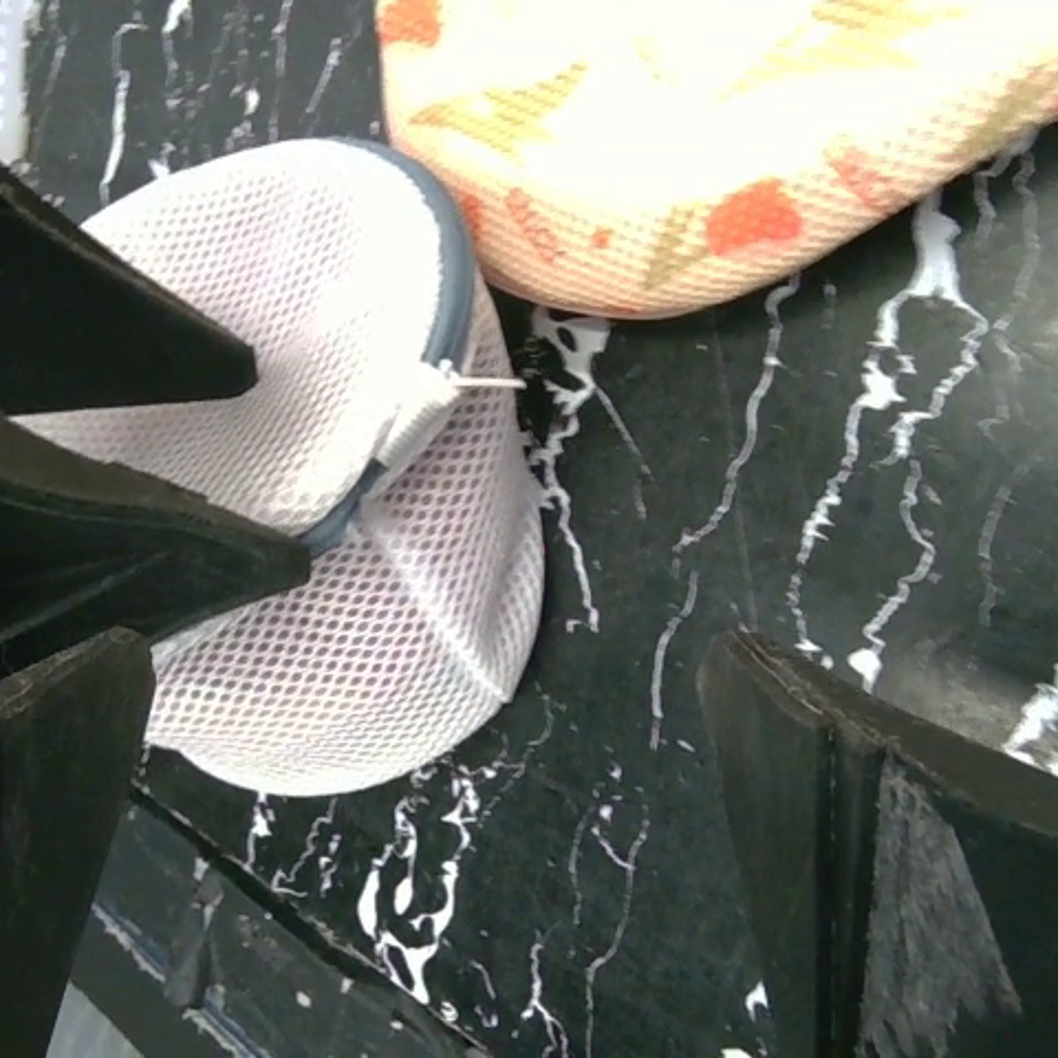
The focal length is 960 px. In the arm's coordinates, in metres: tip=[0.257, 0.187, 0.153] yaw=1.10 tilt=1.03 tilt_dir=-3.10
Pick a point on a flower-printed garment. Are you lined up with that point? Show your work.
Flower-printed garment: pixel (666, 144)
Where the gripper would land if lowered straight down: (759, 590)
Gap right in the image ≈ -0.001 m
Gap up in the image ≈ 0.104 m
Image right, in the arm's axes = (cos(yaw), sin(yaw)) = (cos(1.10), sin(1.10)) = (0.454, 0.891)
Image up, in the arm's axes = (-sin(yaw), cos(yaw)) = (-0.891, 0.454)
Move = gap right × image right + gap up × image up = -0.001 × (0.454, 0.891) + 0.104 × (-0.891, 0.454) = (-0.093, 0.046) m
New position = tip + move = (0.257, 0.187) + (-0.093, 0.046) = (0.164, 0.233) m
Distance to move = √((-0.093)² + 0.046²) = 0.104 m
Lined up (within 0.02 m)? 0.104 ≥ 0.02, so no
